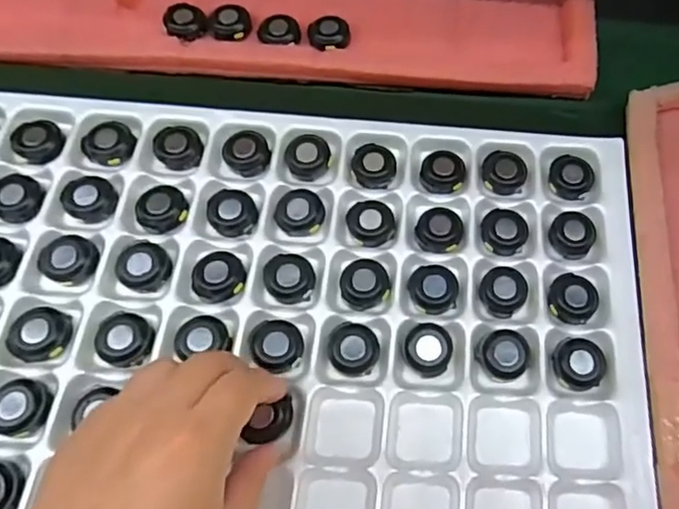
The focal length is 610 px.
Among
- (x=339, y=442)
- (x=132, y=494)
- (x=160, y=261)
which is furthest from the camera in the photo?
(x=160, y=261)

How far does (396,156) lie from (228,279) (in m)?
0.133

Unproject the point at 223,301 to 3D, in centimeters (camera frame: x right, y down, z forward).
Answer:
(-6.5, 2.6, 38.8)

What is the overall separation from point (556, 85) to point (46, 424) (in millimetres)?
380

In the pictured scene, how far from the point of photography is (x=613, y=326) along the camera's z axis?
1.143 feet

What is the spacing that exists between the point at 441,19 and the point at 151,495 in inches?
14.57

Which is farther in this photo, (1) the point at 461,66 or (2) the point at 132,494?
(1) the point at 461,66

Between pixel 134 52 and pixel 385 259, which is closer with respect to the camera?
pixel 385 259

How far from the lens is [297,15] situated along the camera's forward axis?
1.535 ft

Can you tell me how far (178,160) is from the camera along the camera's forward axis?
42.7 cm

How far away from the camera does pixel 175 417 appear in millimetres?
280

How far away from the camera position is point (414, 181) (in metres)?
0.403

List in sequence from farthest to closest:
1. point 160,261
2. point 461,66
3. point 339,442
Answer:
point 461,66, point 160,261, point 339,442

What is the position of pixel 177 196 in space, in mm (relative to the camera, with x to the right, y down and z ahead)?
(-98, -39, 414)

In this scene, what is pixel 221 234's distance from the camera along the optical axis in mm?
407

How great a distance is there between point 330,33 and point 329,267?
0.189 metres

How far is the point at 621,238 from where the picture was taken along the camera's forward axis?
0.365m

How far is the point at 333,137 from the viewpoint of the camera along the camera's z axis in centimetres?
41.7

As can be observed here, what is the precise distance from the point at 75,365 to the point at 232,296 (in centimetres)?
8.9

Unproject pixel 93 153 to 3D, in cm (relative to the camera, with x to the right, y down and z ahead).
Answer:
(-15.4, -6.8, 43.2)

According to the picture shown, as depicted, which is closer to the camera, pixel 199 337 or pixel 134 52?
pixel 199 337

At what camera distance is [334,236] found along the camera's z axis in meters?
0.392

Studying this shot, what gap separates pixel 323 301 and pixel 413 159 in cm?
11.4
